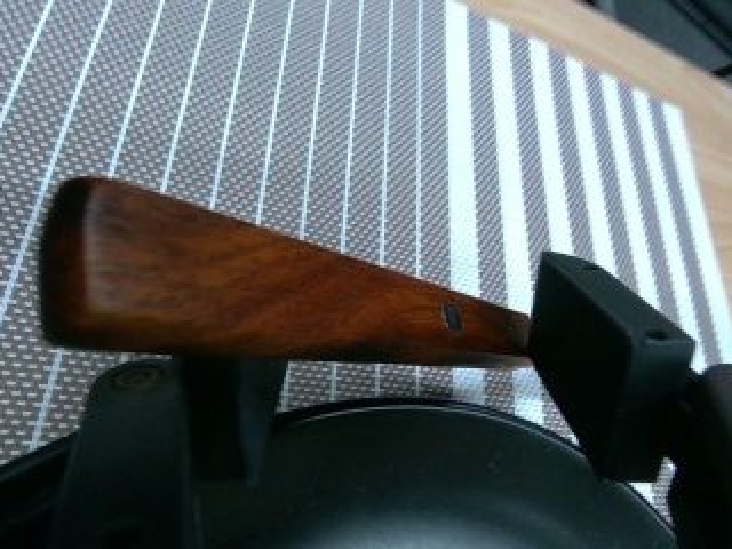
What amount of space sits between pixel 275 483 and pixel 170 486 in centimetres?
3.7

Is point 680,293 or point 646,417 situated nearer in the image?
point 646,417

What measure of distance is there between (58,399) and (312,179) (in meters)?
0.087

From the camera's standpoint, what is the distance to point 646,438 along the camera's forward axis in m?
0.078

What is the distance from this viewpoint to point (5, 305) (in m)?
0.106

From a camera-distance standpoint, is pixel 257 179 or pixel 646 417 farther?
pixel 257 179

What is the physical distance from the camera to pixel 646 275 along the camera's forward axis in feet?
0.671

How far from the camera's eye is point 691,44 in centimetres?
132.7

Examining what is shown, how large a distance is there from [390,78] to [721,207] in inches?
7.54

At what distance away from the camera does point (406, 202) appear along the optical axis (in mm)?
163

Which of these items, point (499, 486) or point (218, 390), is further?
point (499, 486)

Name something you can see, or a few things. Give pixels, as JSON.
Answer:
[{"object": "wooden handle", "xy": [259, 280]}]

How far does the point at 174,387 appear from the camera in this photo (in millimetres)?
65

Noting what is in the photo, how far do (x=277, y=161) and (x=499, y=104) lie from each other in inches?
4.06

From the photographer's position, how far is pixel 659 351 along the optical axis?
72 mm

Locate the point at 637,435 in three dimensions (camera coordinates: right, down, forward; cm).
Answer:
(4.3, 2.5, 7.7)

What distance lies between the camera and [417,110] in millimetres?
180

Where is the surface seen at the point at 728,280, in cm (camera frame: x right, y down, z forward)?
(17.0, 0.3, 23.1)
